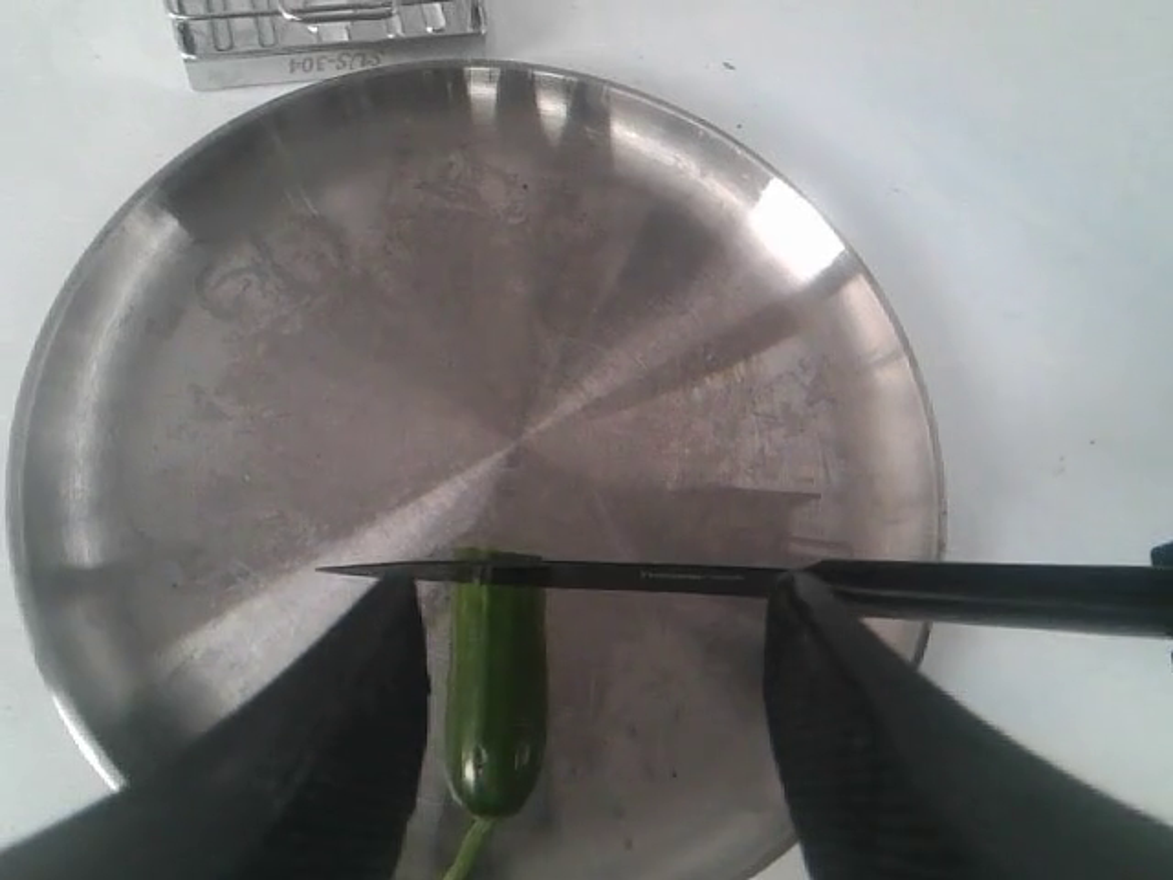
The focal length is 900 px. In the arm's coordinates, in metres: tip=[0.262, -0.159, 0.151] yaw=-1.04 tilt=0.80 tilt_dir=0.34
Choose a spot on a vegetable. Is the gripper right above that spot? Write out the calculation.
Vegetable: at (497, 704)
Spot straight below the gripper: (496, 717)
Gap right in the picture: about 0.000 m
Gap up in the picture: about 0.004 m
Picture right, in the arm's axes = (cos(yaw), sin(yaw)) = (cos(-1.04), sin(-1.04)) = (0.506, -0.862)
Picture up, in the arm's axes = (-sin(yaw), cos(yaw)) = (0.862, 0.506)
Move = gap right * picture right + gap up * picture up = 0.000 * (0.506, -0.862) + 0.004 * (0.862, 0.506) = (0.003, 0.002) m
New position = tip + move = (0.262, -0.159) + (0.003, 0.002) = (0.265, -0.157) m
Length of the move = sqrt(0.003^2 + 0.002^2) = 0.004 m
Lined up (within 0.02 m)? 0.004 < 0.02, so yes
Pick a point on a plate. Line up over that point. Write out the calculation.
Plate: at (222, 257)
Spot straight below the gripper: (496, 717)
Gap right in the picture: about -0.089 m
Gap up in the picture: about 0.135 m
Picture right, in the arm's axes = (cos(yaw), sin(yaw)) = (cos(-1.04), sin(-1.04)) = (0.506, -0.862)
Picture up, in the arm's axes = (-sin(yaw), cos(yaw)) = (0.862, 0.506)
Move = gap right * picture right + gap up * picture up = -0.089 * (0.506, -0.862) + 0.135 * (0.862, 0.506) = (0.071, 0.145) m
New position = tip + move = (0.262, -0.159) + (0.071, 0.145) = (0.333, -0.014) m
Length of the move = sqrt(0.071^2 + 0.145^2) = 0.161 m
Lined up already (within 0.02 m)? 0.161 >= 0.02, so no
